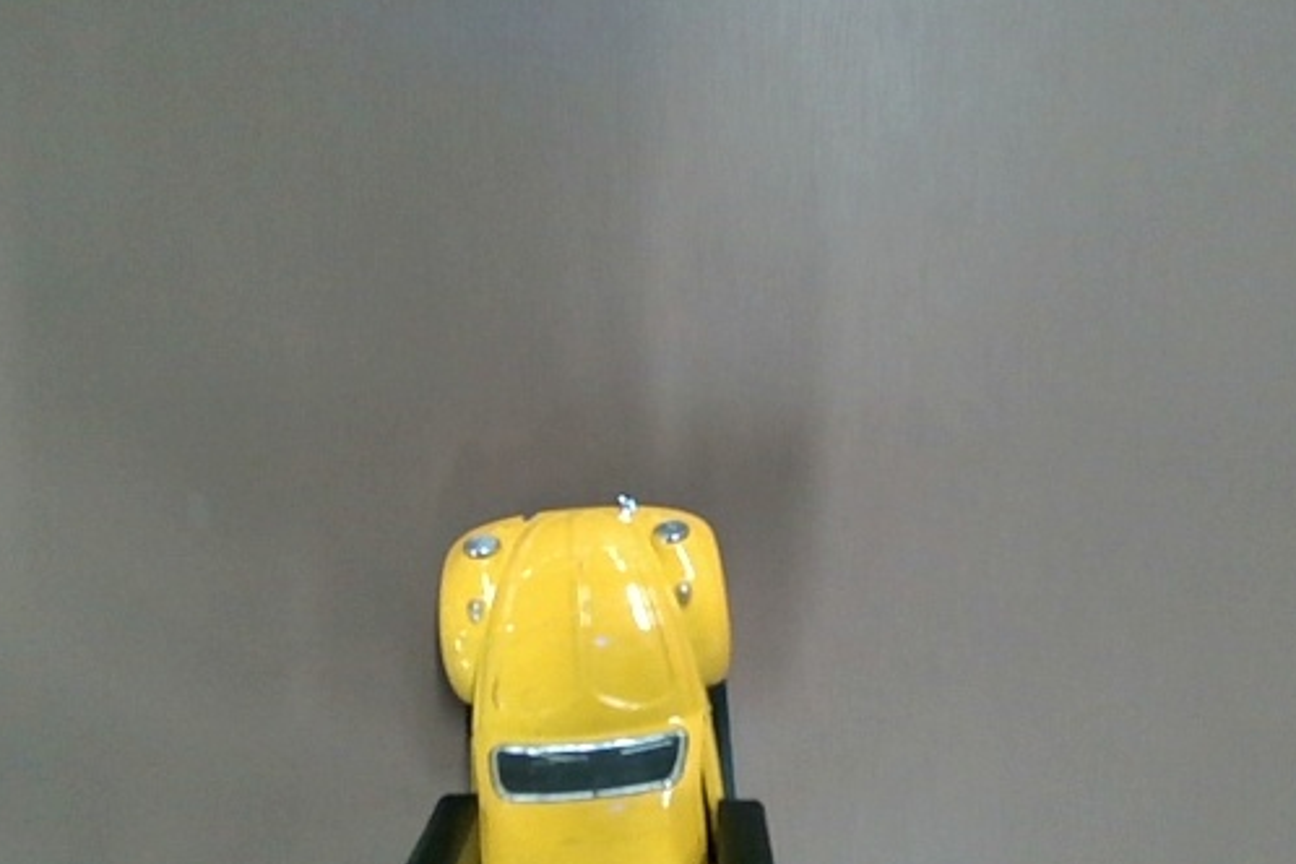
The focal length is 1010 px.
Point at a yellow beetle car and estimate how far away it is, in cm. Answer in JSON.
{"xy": [581, 615], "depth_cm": 14.6}
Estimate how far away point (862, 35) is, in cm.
17.8
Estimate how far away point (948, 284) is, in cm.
18.0
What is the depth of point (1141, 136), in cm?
18.0
